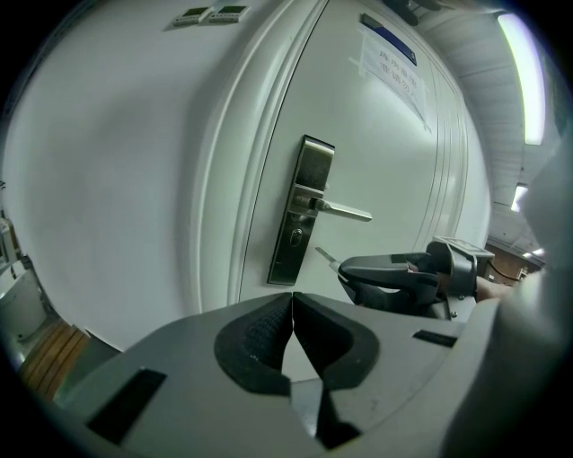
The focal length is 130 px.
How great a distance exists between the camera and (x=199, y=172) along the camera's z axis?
0.198m

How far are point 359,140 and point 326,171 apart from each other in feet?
0.406

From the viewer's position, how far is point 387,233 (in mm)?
343

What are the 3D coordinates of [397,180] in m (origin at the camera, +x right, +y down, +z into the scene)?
(0.308, -0.136, 0.300)

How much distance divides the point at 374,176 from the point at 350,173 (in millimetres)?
73

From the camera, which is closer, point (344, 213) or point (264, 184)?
point (344, 213)

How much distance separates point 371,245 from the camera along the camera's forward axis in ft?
1.115

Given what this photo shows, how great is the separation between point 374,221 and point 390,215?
62 millimetres

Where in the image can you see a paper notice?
(395, 63)

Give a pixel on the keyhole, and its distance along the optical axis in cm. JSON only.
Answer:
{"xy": [297, 236], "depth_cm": 27.7}

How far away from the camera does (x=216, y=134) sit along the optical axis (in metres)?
0.183

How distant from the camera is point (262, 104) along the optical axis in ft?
0.633

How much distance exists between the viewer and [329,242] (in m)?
0.309

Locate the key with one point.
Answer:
(324, 257)

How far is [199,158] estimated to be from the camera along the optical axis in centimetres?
19.2

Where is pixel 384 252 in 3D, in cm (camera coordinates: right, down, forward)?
(30.3, 7.5, 36.1)

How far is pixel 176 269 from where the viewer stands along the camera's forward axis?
246mm

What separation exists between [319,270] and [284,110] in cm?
36.5

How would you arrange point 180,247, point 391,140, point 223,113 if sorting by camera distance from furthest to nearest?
point 391,140 > point 180,247 > point 223,113

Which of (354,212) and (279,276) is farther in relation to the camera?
(279,276)
